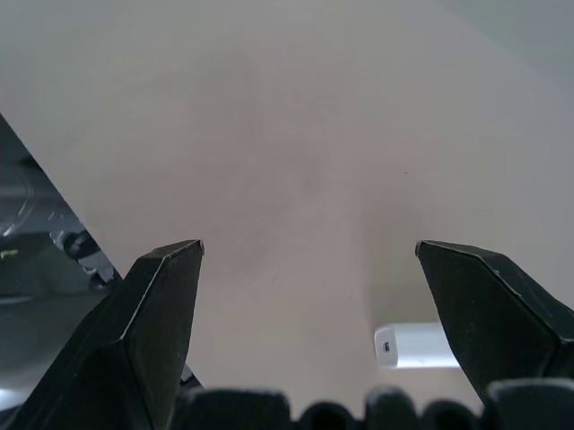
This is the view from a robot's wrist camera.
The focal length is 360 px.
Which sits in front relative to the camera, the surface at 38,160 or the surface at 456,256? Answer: The surface at 456,256 is closer to the camera.
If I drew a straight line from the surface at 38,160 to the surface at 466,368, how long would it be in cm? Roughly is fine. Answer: I'd say 28 cm.
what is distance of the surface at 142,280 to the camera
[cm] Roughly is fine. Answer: I'd estimate 7 cm.
